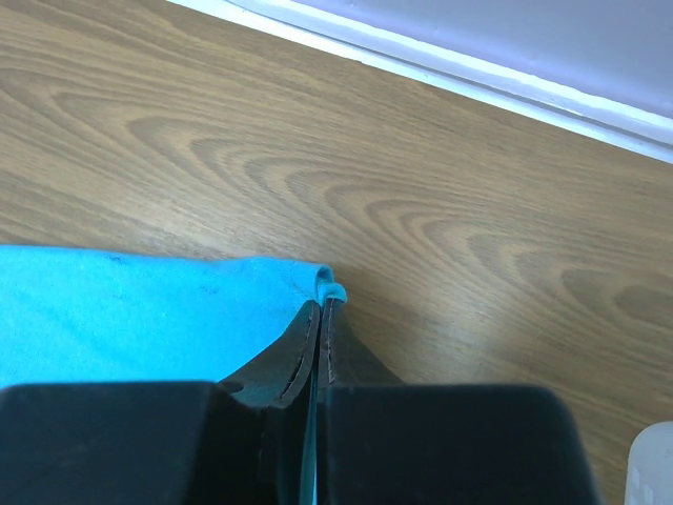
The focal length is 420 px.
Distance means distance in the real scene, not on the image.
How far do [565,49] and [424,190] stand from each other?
79 millimetres

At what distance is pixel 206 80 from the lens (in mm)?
208

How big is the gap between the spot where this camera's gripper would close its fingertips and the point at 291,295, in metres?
0.04

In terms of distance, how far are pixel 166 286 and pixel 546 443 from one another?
0.19 metres

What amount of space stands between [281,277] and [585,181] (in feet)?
0.46

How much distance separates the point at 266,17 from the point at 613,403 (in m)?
0.24

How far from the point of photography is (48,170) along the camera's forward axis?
218 mm

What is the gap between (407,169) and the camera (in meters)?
0.19

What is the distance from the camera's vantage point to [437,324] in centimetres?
18.5

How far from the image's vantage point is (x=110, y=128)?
214 mm

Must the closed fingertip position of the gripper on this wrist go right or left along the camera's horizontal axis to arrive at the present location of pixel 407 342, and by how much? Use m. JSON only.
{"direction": "right", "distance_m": 0.036}

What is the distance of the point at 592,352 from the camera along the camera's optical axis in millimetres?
175

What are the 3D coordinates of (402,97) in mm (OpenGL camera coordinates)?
(30, 74, -194)

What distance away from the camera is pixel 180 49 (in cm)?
21.1

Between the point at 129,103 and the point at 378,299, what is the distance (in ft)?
0.53

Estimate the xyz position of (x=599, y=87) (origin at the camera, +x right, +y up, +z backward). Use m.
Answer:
(0.114, 0.073, -0.178)

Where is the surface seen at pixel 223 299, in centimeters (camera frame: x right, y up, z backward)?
(-5.3, -2.0, -19.2)

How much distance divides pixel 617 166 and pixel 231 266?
17.7 centimetres

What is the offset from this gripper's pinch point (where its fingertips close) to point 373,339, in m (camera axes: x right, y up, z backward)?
(0.021, -0.019, -0.039)

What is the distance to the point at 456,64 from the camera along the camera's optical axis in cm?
19.0

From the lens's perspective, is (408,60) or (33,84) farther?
(33,84)

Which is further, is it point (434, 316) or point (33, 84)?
point (33, 84)

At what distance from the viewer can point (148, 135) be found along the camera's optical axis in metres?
0.21

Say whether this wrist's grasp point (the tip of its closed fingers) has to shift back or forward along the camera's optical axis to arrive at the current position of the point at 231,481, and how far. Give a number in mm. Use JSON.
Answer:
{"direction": "back", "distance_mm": 111}
